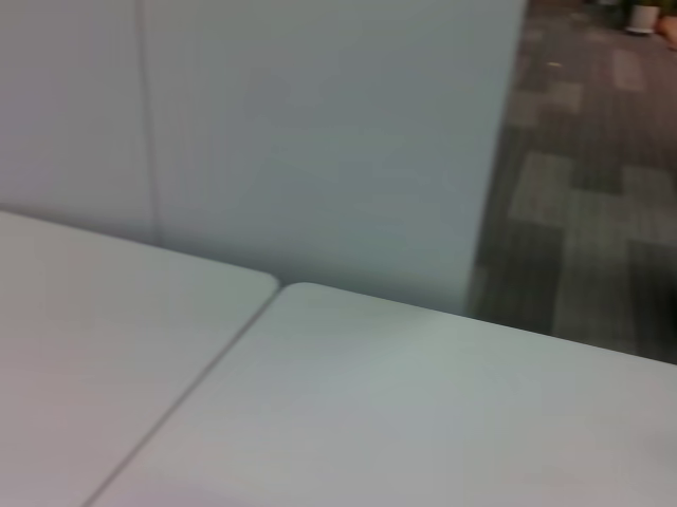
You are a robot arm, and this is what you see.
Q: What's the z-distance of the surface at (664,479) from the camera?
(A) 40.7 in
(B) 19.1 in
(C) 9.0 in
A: B
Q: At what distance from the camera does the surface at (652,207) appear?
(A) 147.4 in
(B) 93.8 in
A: B
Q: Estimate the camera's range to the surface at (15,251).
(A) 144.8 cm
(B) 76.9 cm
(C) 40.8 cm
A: B
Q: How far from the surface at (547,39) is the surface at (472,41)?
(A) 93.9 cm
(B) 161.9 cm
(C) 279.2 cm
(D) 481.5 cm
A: D
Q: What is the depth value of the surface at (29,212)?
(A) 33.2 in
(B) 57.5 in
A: A
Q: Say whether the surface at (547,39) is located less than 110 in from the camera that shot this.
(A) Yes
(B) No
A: B
